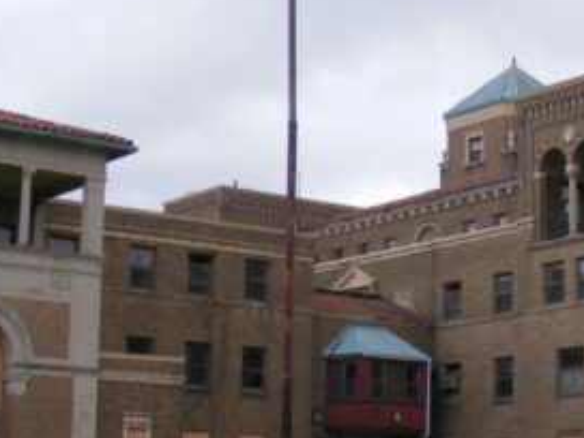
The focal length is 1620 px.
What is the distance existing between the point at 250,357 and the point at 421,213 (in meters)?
19.0

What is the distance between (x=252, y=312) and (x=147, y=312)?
171 inches

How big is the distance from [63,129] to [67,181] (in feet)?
8.23

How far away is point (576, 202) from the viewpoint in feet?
198

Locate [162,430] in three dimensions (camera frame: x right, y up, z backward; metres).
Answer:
(-4.29, -6.99, -53.46)

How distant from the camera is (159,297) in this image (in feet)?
191

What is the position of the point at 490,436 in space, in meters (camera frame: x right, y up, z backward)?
(7.66, -8.41, -61.93)

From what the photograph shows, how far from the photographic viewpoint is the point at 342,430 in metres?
60.9

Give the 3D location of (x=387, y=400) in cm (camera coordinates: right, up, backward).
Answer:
(362, -688, -6107)

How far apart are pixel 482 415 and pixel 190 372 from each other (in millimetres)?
12047

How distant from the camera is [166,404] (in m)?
53.6

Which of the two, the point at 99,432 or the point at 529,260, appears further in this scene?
the point at 529,260

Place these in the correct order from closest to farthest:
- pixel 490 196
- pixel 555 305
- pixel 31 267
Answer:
1. pixel 31 267
2. pixel 555 305
3. pixel 490 196

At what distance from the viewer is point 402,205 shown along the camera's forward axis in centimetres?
7750

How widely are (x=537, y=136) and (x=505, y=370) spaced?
359 inches

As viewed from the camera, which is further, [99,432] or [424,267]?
[424,267]

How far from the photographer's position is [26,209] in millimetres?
50652

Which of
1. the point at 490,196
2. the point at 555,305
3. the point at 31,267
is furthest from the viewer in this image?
the point at 490,196

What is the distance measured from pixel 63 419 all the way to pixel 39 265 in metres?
4.89

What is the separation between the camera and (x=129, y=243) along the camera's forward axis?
57852mm

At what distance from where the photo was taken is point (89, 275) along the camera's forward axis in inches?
2041

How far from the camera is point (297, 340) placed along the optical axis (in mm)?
60381

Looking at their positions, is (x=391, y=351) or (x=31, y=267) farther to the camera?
(x=391, y=351)
